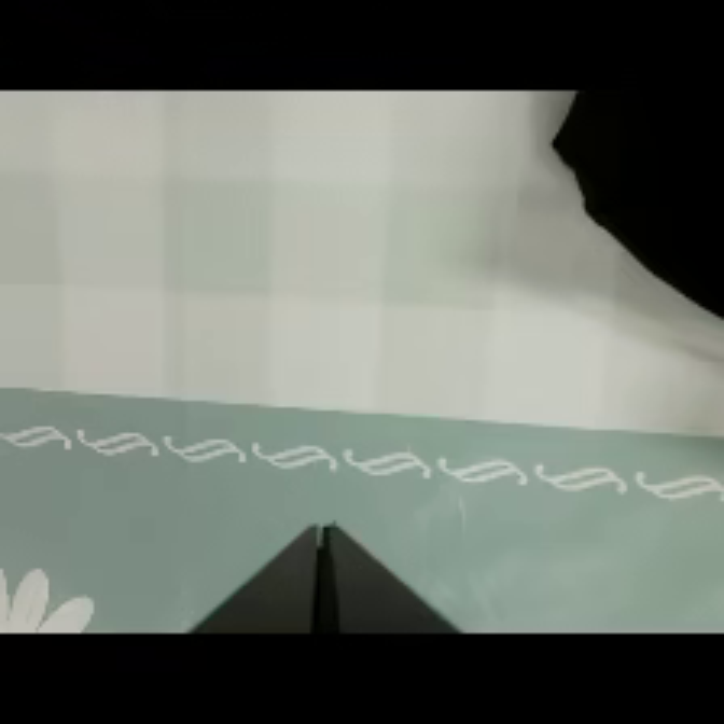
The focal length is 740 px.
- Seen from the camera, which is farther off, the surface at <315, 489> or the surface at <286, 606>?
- the surface at <315, 489>
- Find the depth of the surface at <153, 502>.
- Approximately 318 millimeters.
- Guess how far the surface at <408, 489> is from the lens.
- It's about 300 millimeters away.
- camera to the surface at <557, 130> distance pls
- Somewhere near 254 millimeters.
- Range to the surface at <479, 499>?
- Roughly 297 millimeters.
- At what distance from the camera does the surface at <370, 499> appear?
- 304 millimeters from the camera.
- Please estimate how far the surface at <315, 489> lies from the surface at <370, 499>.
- Roughly 23 millimeters in a straight line.
